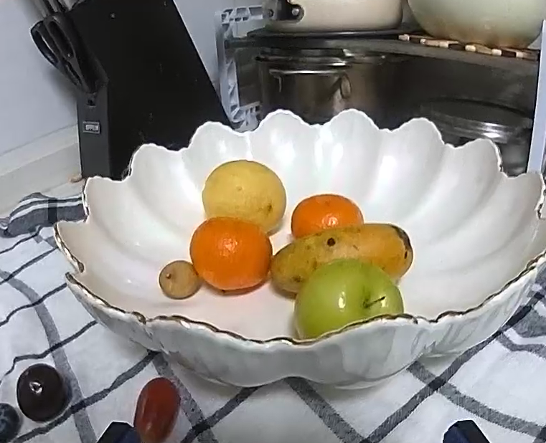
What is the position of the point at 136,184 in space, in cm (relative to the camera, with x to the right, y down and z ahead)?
(-9.9, -2.9, 31.4)

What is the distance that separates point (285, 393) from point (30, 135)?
44.9 centimetres

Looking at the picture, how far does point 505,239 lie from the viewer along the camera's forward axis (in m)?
0.242

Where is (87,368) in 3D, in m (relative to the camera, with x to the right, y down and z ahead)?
(-0.105, 0.078, 0.223)

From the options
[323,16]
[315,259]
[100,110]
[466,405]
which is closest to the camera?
[466,405]

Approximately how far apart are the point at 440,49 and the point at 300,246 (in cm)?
28.1

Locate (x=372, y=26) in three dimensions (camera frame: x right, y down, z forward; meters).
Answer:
(0.111, -0.234, 0.478)

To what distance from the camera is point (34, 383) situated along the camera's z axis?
187 millimetres

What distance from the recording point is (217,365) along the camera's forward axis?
6.28 inches

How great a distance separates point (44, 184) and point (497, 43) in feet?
1.738

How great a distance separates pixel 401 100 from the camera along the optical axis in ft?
1.742

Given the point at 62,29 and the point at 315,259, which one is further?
the point at 62,29

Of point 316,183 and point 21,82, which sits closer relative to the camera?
point 316,183

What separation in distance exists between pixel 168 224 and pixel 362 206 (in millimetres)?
151

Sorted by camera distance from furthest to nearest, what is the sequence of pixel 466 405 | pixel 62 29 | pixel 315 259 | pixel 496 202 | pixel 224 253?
pixel 62 29 > pixel 496 202 > pixel 224 253 > pixel 315 259 > pixel 466 405

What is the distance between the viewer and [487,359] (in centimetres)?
20.4

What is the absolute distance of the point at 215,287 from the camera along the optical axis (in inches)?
9.76

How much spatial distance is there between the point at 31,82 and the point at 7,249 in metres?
0.214

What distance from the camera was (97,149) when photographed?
450mm

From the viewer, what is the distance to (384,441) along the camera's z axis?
0.553ft

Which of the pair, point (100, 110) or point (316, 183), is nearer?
point (316, 183)

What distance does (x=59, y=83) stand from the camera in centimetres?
47.8

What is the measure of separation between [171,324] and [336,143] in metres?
0.267
